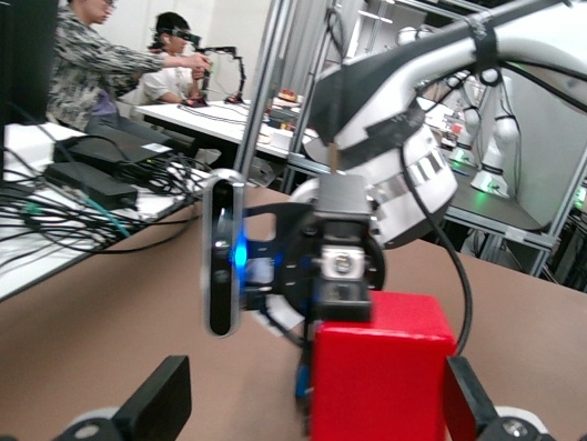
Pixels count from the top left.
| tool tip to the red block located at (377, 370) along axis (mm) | 41 |
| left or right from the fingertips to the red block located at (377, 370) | right |
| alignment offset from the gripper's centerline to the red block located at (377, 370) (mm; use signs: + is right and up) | [26, -22] |
